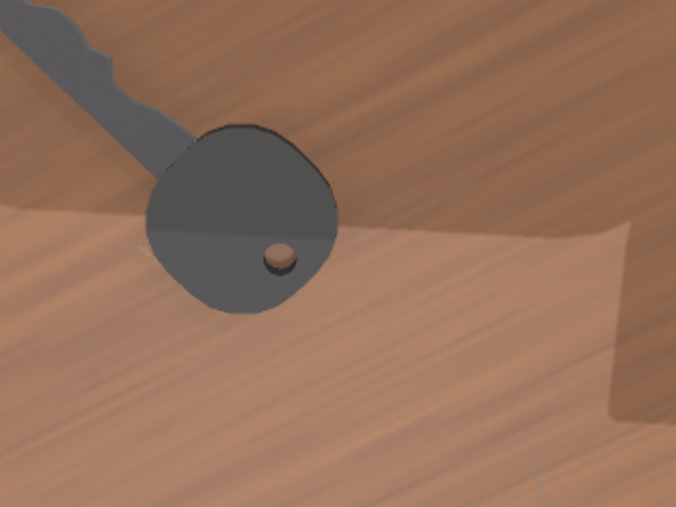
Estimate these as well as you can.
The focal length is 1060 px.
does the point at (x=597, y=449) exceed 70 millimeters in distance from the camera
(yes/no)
yes
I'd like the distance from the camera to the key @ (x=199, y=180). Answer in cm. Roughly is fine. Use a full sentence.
The z-distance from the camera to the key @ (x=199, y=180) is 12 centimeters.
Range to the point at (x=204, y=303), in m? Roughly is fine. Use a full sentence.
Looking through the camera, the point at (x=204, y=303) is about 0.13 meters away.
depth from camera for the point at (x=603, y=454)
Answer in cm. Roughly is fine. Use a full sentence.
The point at (x=603, y=454) is at a depth of 14 centimeters.
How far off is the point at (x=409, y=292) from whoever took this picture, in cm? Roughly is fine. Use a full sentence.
The estimated depth of the point at (x=409, y=292) from the camera is 13 centimeters.
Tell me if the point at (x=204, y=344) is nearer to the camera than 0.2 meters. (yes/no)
yes
